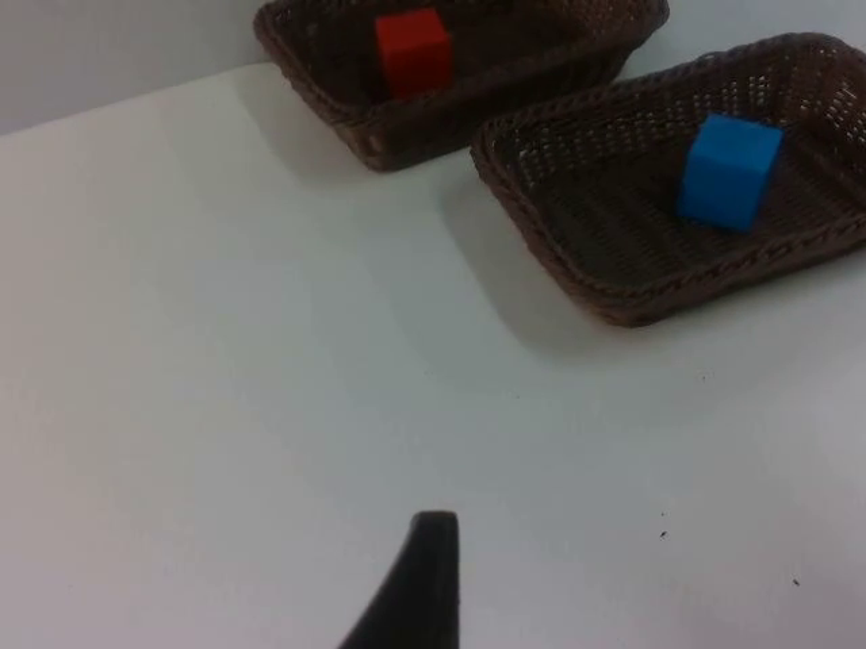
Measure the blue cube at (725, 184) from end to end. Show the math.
Actual size ≈ 6.9 cm
Edge pixels: (715, 225), (742, 120)
Apparent size = sqrt((742 - 715)^2 + (225 - 120)^2) = 108 px
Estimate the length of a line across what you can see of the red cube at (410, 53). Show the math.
Actual size ≈ 5.3 cm
Edge pixels: (382, 59), (451, 47)
Apparent size = sqrt((451 - 382)^2 + (59 - 47)^2) = 70 px
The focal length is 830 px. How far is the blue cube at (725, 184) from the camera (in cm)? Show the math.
Depth = focal length * actual size / apparent size = 830 * 6.9 / 108 = 53.0 cm
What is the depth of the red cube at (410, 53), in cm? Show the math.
Depth = focal length * actual size / apparent size = 830 * 5.3 / 70 = 62.8 cm
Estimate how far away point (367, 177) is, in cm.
63.3
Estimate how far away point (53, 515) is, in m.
0.45
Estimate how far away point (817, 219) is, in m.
0.56
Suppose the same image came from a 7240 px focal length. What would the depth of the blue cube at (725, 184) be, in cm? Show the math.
Depth = focal length * actual size / apparent size = 7240 * 6.9 / 108 = 462.6 cm
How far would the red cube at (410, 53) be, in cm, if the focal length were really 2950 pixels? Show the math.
Depth = focal length * actual size / apparent size = 2950 * 5.3 / 70 = 223.4 cm
